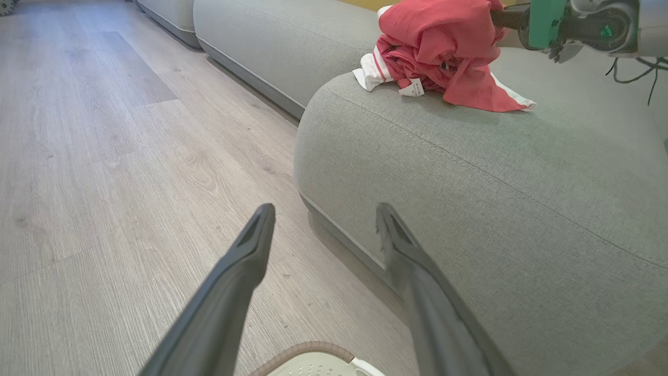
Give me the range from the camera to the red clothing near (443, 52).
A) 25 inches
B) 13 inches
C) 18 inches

B) 13 inches

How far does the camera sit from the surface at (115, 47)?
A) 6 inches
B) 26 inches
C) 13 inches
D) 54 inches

D) 54 inches

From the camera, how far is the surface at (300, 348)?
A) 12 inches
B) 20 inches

A) 12 inches

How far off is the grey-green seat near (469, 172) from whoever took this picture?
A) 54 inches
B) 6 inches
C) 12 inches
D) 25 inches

C) 12 inches

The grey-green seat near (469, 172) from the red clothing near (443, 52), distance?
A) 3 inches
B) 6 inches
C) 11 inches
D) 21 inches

B) 6 inches

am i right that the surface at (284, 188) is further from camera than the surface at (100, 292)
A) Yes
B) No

A) Yes

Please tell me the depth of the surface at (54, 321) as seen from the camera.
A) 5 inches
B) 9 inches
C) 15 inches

C) 15 inches

